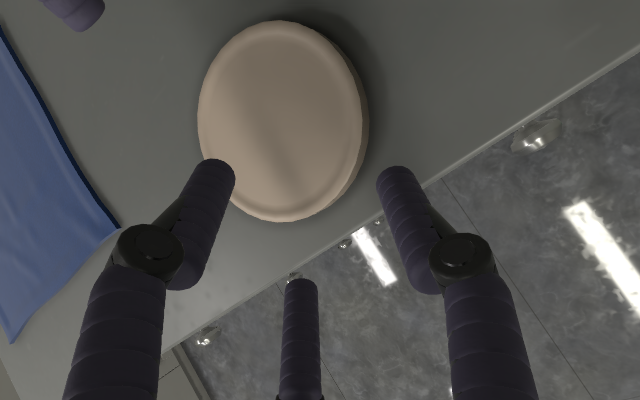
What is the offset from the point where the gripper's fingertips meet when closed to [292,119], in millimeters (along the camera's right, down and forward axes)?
(-9, -56, 69)

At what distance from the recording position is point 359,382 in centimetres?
135.0

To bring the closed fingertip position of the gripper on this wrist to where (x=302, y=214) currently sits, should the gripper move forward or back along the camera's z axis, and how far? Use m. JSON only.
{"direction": "forward", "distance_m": 0.075}

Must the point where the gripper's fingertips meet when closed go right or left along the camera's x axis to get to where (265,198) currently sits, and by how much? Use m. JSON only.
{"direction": "left", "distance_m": 0.026}

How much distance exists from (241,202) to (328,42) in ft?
0.336

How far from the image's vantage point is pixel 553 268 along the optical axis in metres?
1.002

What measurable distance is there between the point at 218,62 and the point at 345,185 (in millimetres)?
103

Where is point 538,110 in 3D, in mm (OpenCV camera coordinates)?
(91, -37, 155)

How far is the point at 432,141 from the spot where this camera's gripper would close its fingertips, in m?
0.086

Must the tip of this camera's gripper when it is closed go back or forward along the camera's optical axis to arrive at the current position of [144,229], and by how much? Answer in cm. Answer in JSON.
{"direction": "back", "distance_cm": 4.9}

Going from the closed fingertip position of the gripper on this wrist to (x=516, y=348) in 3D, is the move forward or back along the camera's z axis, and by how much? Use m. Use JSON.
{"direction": "back", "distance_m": 0.063}

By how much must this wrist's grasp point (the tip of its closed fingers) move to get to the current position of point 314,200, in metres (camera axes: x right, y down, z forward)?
(0.002, -0.013, 0.071)

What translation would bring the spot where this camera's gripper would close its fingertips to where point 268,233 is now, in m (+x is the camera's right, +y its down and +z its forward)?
(-0.027, 0.008, 0.102)

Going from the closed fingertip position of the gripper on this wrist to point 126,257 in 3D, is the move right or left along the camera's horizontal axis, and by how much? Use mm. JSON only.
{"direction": "left", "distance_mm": 33}

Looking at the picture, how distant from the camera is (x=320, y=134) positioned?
19.2 cm

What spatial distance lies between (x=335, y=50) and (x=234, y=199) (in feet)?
0.340

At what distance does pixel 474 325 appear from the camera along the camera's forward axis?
2.74 inches

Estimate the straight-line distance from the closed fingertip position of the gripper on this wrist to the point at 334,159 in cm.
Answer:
7.1

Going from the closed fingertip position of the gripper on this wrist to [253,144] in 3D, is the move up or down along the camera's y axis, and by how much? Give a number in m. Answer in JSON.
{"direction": "up", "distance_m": 0.045}

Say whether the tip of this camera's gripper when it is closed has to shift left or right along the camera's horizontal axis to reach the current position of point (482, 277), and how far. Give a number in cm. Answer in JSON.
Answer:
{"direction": "right", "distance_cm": 3.9}
